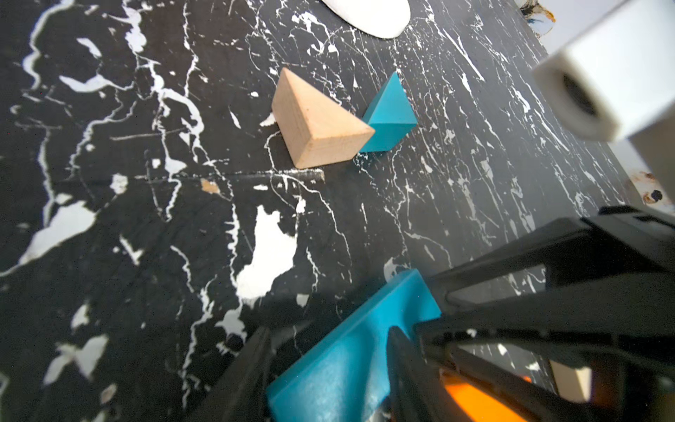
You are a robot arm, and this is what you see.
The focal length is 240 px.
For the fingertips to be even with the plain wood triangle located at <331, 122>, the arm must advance 6 cm.
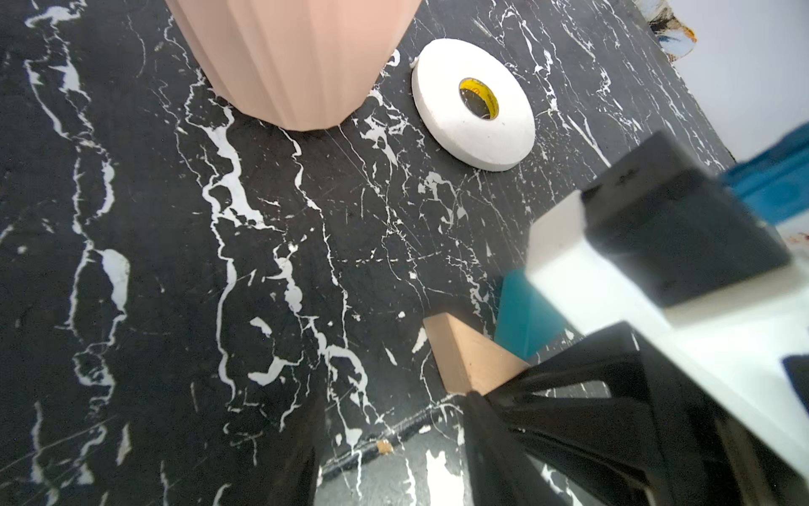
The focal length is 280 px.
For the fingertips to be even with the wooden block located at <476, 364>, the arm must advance 4 cm.
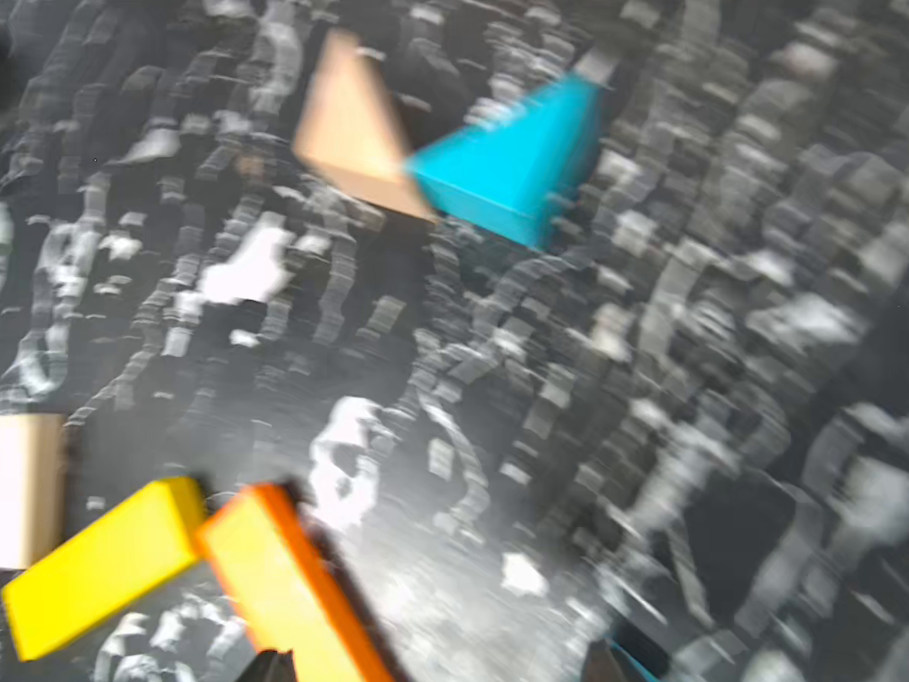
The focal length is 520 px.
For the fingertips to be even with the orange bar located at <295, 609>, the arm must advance 6 cm.
